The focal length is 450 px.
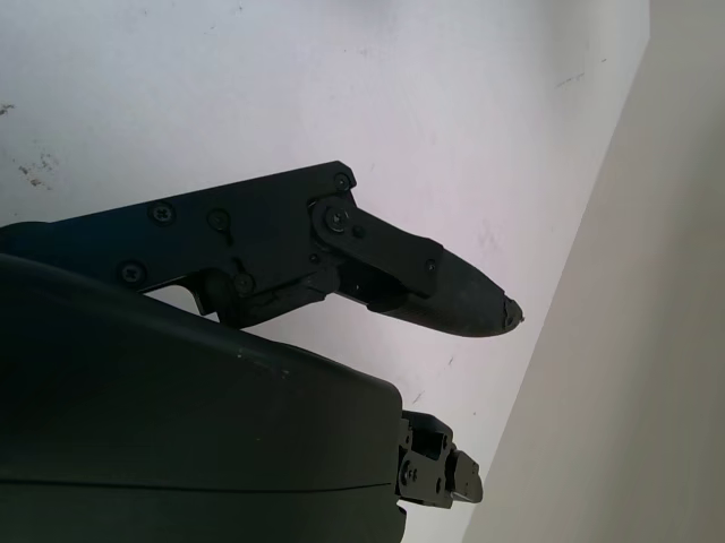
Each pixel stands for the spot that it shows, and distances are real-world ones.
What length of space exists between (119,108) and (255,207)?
12.0cm

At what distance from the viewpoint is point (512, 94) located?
1.315 ft

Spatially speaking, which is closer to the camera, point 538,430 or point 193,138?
point 193,138

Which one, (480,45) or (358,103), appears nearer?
(358,103)

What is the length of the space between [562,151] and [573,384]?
0.285 m

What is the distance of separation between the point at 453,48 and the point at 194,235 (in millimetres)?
306

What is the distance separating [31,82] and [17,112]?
11 millimetres

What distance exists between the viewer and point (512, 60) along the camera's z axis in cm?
39.1

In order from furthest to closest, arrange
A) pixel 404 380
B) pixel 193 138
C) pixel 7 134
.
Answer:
pixel 404 380 > pixel 193 138 > pixel 7 134

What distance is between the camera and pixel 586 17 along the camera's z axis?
510mm

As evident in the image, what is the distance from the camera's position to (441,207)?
33.9 cm

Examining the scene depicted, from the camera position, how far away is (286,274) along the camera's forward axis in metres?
0.081

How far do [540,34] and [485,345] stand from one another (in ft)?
1.014

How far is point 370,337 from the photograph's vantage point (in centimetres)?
30.7

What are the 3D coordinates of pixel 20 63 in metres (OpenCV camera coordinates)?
(-0.111, -0.066, 0.140)

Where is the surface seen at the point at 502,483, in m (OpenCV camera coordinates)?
(0.154, 0.250, 0.524)

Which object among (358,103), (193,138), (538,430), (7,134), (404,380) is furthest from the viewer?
(538,430)

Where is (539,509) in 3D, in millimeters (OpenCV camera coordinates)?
(195, 275, 513)

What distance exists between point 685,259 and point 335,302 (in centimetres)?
52.5

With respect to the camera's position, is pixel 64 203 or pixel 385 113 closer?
pixel 64 203

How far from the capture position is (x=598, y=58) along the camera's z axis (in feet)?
1.848

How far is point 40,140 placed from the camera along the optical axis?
146 mm

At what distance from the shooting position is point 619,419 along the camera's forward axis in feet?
1.745
